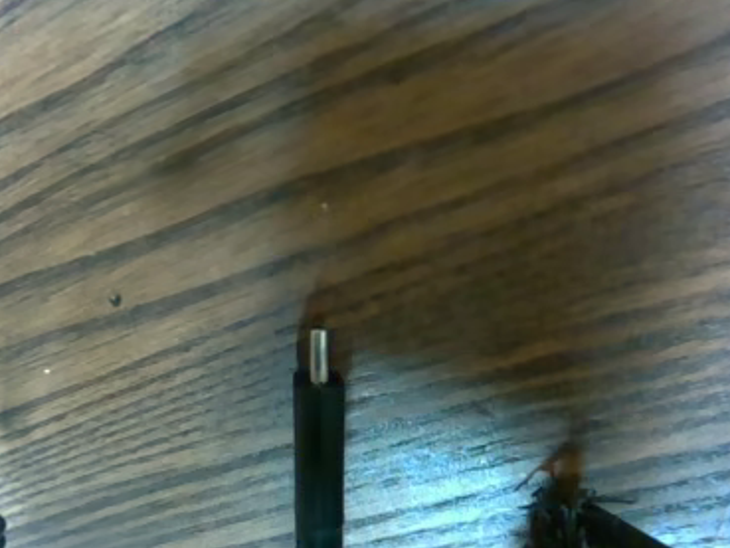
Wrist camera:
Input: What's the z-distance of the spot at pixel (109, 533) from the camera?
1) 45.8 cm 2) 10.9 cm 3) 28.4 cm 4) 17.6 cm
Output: 2) 10.9 cm
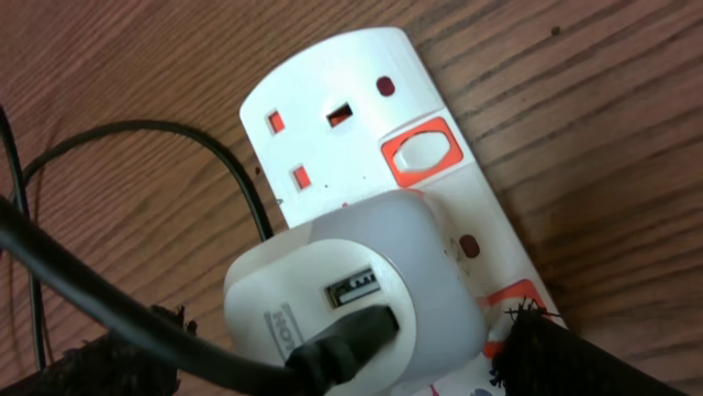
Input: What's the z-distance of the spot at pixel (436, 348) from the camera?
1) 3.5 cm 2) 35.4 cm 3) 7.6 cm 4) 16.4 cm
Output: 3) 7.6 cm
